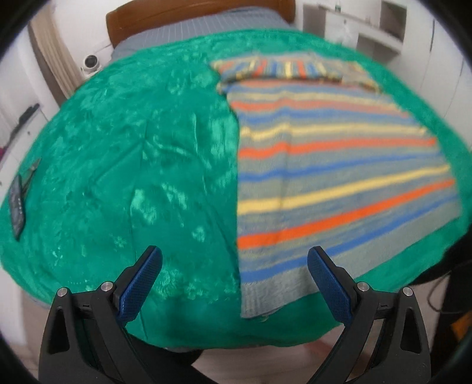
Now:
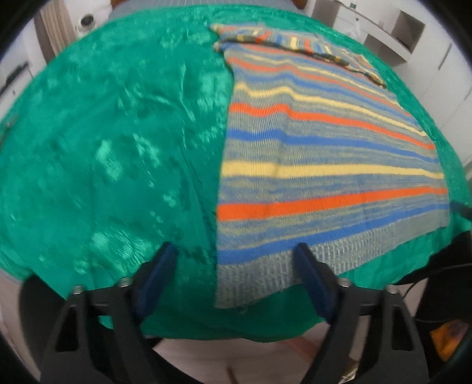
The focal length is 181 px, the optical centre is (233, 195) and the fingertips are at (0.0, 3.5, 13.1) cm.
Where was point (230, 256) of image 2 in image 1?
[250, 276]
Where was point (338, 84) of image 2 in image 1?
[332, 106]
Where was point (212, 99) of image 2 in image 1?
[223, 146]
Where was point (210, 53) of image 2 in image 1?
[215, 97]
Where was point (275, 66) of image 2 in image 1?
[273, 102]
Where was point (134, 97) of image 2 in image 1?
[156, 149]
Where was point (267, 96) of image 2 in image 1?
[268, 136]
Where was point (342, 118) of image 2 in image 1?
[338, 141]
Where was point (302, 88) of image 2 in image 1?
[299, 119]
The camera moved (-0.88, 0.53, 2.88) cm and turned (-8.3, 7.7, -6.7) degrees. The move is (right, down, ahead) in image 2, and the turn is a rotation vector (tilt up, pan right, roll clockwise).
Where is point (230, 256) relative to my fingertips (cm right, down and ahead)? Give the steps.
In image 1: (250, 276)
Lens distortion: small
With the camera's turn undone = (250, 276) rotated by (8.3, -7.7, 6.7) degrees = (218, 246)
Disparity in x = 218 − 230 = -12 px
Pixels from centre = 218 − 233 = -15 px
Depth = (focal length × move right − pixels from centre × move ahead) / disparity = (181 × (-0.88) − (-15) × 2.88) / (-12) = (-159.28 − (-43.2)) / (-12) = -116.08 / (-12) = 9.7 cm
Right of the camera = (x − centre x) × depth / focal length = (230 − 233) × 9.7 / 181 = -0.2 cm
Down from the camera = (y − centre y) × depth / focal length = (256 − 195) × 9.7 / 181 = 3.3 cm
From the fingertips = (right, down, depth) − fingertips = (-0.2, 3.3, 9.7) − (0.0, 3.5, 13.1) = (-0.2, -0.2, -3.4) cm
Between the fingers? maybe
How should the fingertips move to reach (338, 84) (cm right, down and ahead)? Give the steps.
In image 1: (332, 106)
Lens distortion: too large to triangulate
Estimated depth ≈ 17.4 cm
Right of the camera ≈ 13.6 cm
Down from the camera ≈ -14.3 cm
From the fingertips = (right, down, depth) − fingertips = (13.6, -14.3, 17.4) − (0.0, 3.5, 13.1) = (13.6, -17.8, 4.3) cm
Between the fingers? no
